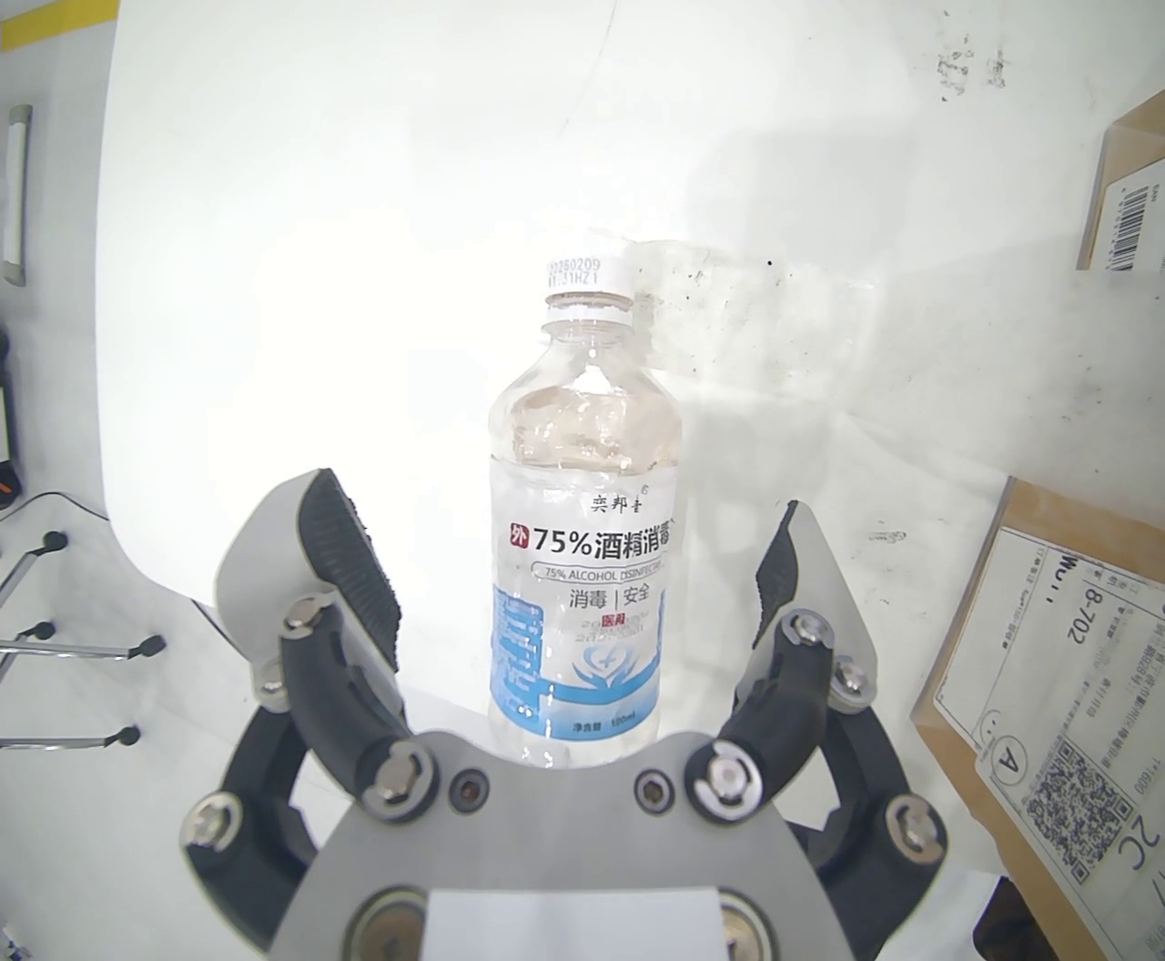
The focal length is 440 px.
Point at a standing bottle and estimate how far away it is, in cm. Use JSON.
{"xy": [583, 546], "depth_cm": 13.0}
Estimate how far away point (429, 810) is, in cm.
5.4
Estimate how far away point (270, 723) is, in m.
0.081
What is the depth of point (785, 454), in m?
0.168
